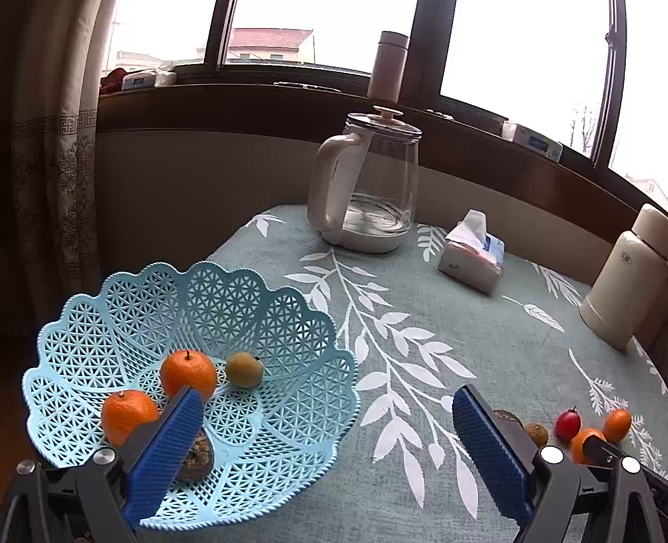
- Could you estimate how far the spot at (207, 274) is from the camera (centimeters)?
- 26.1 cm
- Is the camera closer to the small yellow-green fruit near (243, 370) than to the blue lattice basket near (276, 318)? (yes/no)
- yes
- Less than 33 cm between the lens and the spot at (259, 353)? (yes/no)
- yes
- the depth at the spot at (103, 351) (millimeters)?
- 191 mm
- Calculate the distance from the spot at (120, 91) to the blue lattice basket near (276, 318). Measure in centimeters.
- 82.5 cm
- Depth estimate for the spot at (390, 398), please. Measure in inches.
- 9.8 in
